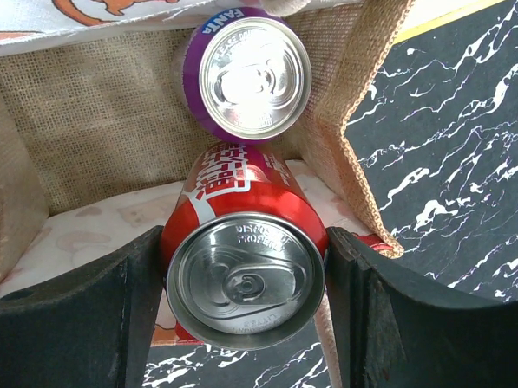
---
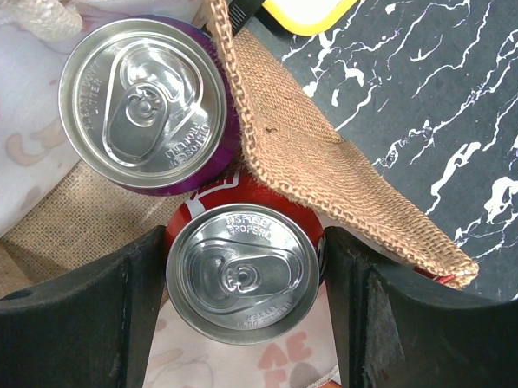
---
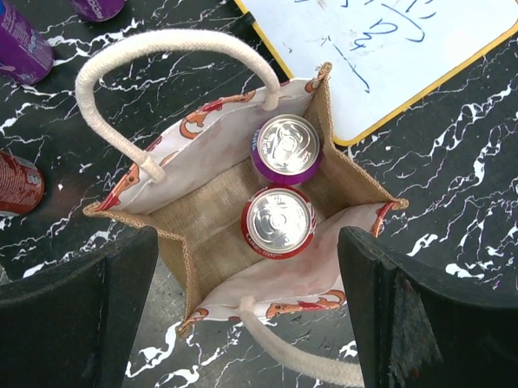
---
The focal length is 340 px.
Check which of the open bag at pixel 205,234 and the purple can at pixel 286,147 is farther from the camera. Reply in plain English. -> I think the open bag.
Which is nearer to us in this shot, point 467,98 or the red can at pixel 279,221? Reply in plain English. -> The nearer one is the red can at pixel 279,221.
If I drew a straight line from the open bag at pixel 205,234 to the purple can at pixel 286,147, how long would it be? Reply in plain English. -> About 0.153 m apart.
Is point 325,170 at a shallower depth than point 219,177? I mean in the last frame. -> Yes
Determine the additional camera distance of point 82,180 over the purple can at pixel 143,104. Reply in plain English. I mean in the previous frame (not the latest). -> Just about 0.108 m.
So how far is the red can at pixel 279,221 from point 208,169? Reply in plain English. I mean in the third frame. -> 0.117 m
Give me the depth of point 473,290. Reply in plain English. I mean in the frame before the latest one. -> Around 0.292 m.
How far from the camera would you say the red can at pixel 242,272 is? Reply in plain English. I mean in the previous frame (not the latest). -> Depth: 0.123 m.
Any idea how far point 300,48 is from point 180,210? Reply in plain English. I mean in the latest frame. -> About 0.228 m.
